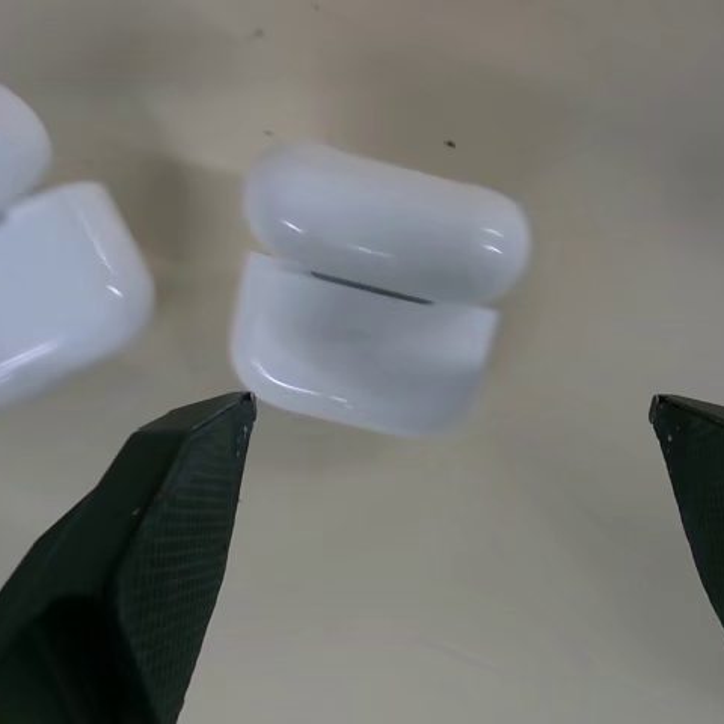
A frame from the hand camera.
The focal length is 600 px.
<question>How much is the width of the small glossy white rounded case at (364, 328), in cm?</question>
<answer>4.8 cm</answer>
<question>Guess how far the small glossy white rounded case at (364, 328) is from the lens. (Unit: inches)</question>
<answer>It's roughly 4.3 in from the lens.</answer>
